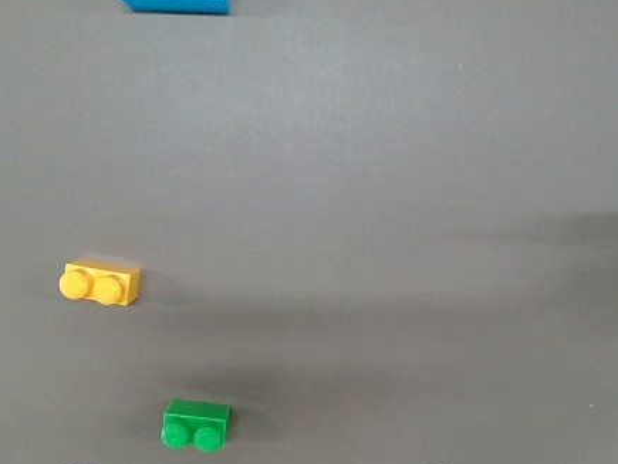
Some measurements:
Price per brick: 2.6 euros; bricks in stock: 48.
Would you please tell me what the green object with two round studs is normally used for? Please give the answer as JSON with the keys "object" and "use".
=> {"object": "green toy brick", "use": "Joining with other bricks to build toy models and structures."}
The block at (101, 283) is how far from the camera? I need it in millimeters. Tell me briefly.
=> Approximately 507 millimeters.
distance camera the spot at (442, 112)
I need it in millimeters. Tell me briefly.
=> Looks like 551 millimeters.
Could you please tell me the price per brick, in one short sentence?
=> The price per brick is 2.6 euros.
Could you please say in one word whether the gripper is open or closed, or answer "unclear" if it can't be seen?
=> Unclear
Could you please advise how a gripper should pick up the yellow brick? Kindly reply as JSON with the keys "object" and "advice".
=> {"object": "yellow brick", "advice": "Grip it gently but firmly by two opposite flat sides, keeping clear of the round studs."}
